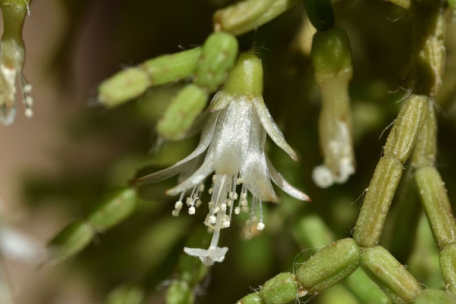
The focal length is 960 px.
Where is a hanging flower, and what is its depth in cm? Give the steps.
Position in the image: (231, 158)
Endpoints: (206, 265), (256, 56)
Span in pixels = sqrt((256 - 206)^2 + (265 - 56)^2) = 215 px
Real span ≈ 1.8 cm
Distance from the camera = focal length * real span / span in pixels = 960 * 1.8 / 215 = 8.0 cm
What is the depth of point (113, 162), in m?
0.109
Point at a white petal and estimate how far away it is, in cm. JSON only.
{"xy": [257, 165], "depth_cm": 8.1}
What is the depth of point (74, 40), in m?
0.107
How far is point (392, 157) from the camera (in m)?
0.078
